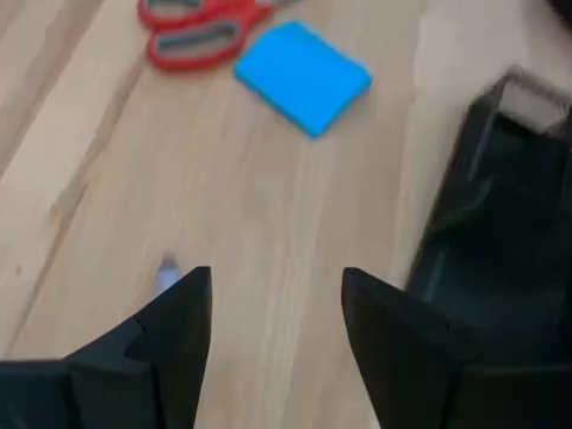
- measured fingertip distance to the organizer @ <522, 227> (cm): 20
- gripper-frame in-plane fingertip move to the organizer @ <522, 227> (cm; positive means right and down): [16, 3]
